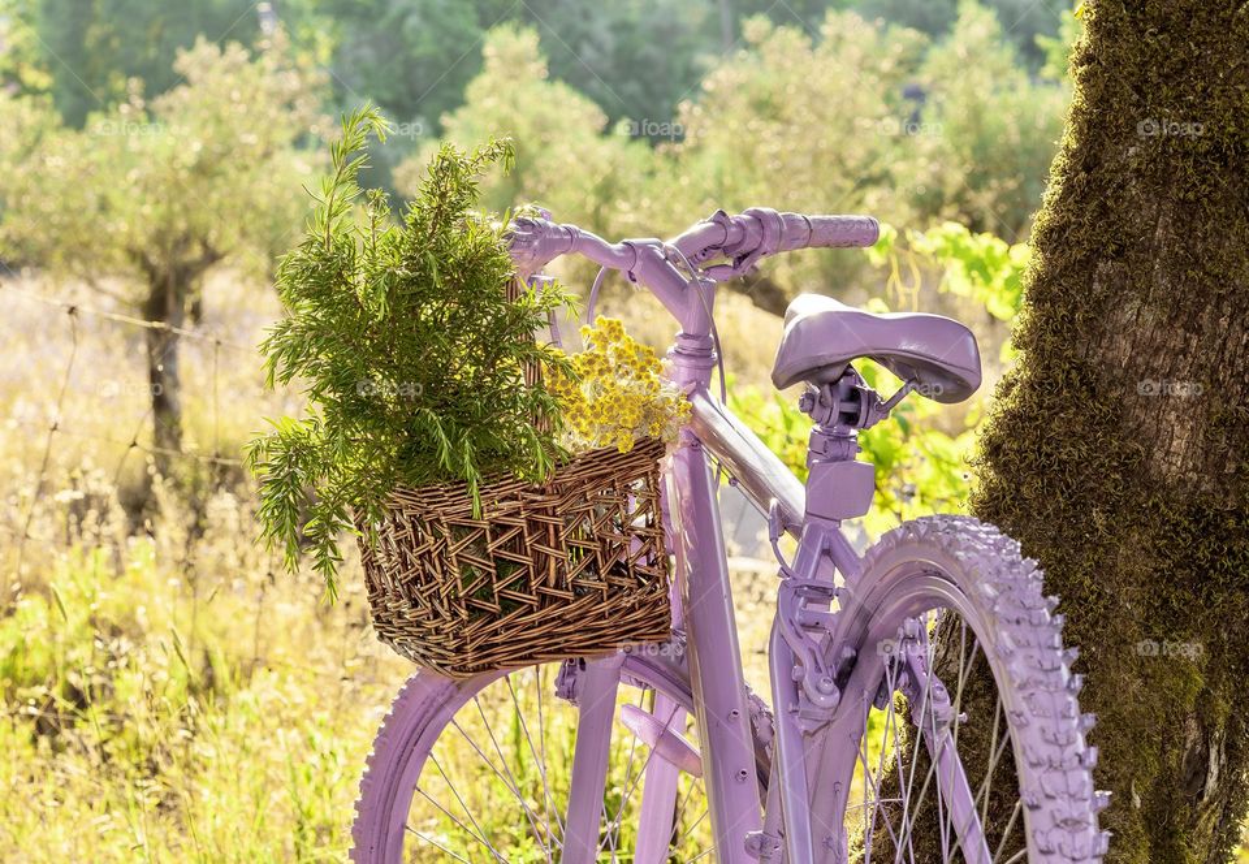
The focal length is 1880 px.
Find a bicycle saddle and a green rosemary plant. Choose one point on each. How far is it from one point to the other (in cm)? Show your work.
Bicycle saddle: pixel (876, 341), depth: about 186.1 cm
Green rosemary plant: pixel (400, 353), depth: about 186.1 cm
Gap across the image: about 47.2 cm
Depth gap = 186.1 - 186.1 = 0.0 cm
Distance = sqrt(gap across the image^2 + depth gap^2) = sqrt(47.2^2 + 0.0^2) = 47.2 cm
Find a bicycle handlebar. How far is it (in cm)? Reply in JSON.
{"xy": [692, 249], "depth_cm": 212.8}
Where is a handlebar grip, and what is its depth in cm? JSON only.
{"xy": [828, 232], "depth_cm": 219.7}
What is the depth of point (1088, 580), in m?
2.192
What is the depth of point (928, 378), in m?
1.892
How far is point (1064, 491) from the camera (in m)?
2.212
